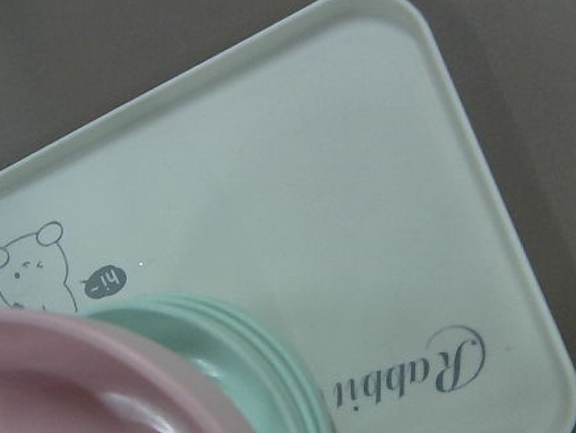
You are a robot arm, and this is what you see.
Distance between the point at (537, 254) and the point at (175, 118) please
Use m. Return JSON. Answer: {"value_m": 0.18}
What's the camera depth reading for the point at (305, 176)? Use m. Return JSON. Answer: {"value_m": 0.29}
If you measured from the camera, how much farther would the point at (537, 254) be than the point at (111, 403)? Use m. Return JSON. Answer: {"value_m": 0.06}
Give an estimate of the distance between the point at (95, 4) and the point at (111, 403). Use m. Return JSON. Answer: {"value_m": 0.22}
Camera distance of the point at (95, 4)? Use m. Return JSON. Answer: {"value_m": 0.33}
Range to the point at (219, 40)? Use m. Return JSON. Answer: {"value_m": 0.31}
